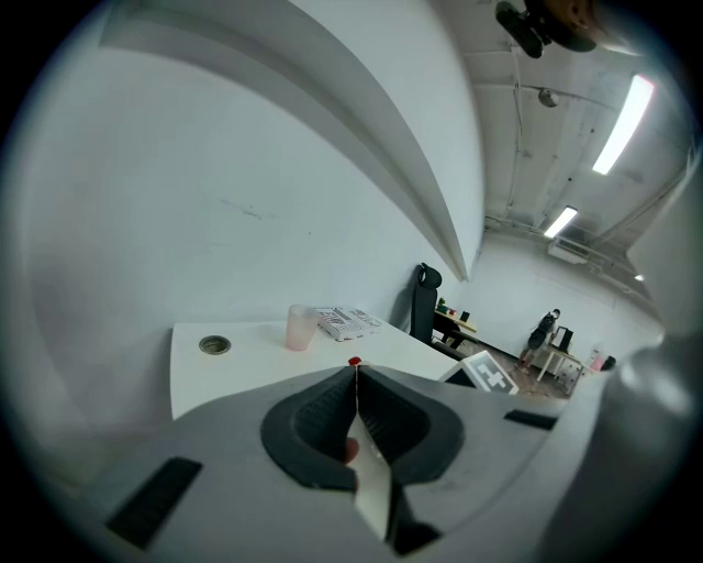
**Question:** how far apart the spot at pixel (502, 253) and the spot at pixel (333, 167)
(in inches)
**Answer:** roughly 192.2 in

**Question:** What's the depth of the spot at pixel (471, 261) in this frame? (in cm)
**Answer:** roughly 293.4 cm

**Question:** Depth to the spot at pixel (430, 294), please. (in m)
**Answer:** roughly 1.239 m

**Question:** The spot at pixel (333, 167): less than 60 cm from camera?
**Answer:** yes

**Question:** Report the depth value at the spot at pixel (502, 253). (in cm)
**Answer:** roughly 338.0 cm

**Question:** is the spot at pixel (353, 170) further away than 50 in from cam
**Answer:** no

